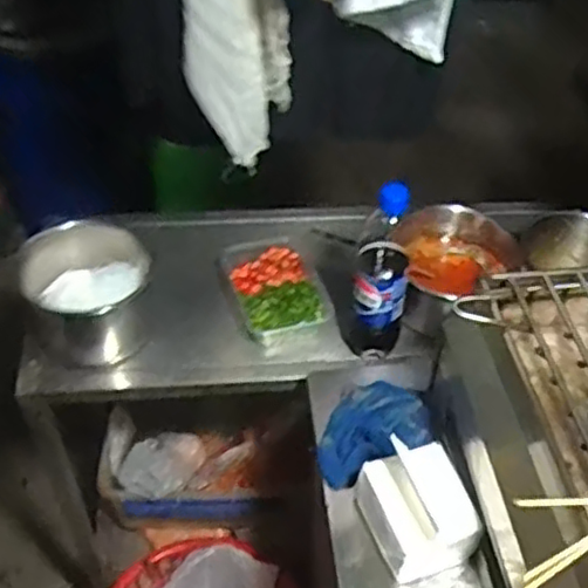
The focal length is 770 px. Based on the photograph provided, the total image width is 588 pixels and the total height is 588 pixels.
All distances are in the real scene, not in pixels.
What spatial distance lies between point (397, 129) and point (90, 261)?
1.464 feet

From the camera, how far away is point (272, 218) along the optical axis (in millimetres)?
1115

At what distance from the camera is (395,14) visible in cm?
87.6

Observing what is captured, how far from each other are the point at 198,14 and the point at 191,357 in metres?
0.412

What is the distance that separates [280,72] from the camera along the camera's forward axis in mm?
940

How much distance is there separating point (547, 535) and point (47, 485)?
1.503 m

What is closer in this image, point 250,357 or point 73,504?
point 250,357

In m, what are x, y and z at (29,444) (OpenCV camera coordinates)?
(-0.623, 0.356, 1.824)

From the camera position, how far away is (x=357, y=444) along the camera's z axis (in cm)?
81.2

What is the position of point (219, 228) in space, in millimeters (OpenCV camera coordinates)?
(-103, -89, 1094)

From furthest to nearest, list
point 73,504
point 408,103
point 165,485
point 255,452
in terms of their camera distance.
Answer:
point 73,504
point 255,452
point 165,485
point 408,103

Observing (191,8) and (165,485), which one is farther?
(165,485)

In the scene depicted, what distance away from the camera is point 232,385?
38.09 inches

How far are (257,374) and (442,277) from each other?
0.290 metres

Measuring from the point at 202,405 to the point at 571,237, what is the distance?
0.729 m

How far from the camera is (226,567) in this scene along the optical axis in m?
1.271

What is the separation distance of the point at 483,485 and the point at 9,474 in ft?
4.644

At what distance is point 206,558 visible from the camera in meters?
1.260

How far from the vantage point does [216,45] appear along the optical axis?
92.5 centimetres

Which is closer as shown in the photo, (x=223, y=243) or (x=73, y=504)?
(x=223, y=243)

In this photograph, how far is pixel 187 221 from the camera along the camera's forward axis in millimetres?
1139

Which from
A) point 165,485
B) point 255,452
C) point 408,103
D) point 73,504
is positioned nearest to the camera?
point 408,103

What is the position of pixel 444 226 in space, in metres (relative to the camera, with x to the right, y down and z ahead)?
(0.197, -0.087, 1.019)
